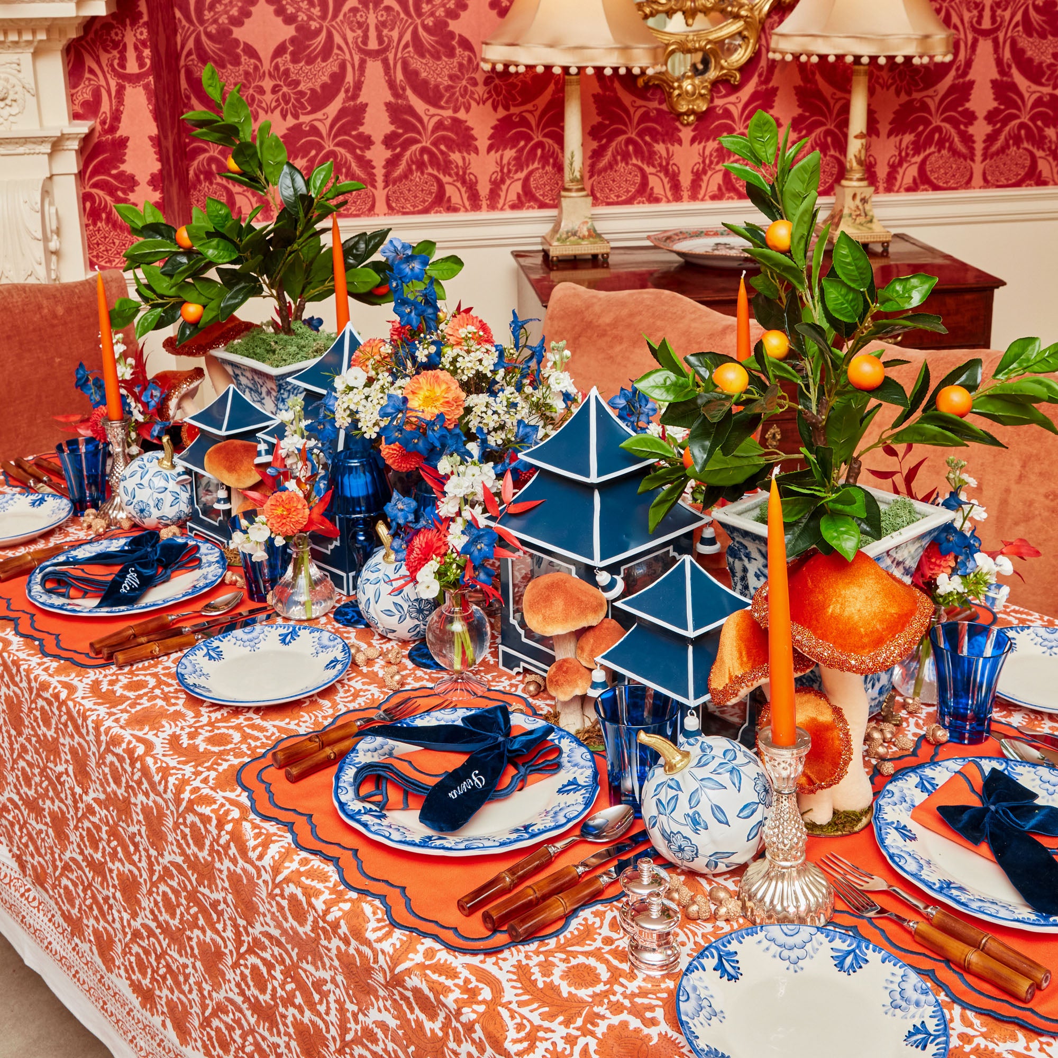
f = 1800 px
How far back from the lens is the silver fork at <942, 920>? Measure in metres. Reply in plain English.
Maybe 1.6 m.
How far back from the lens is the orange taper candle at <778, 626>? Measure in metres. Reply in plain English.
Maybe 1.5 m.
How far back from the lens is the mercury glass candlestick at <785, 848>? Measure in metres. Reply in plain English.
Maybe 1.6 m.
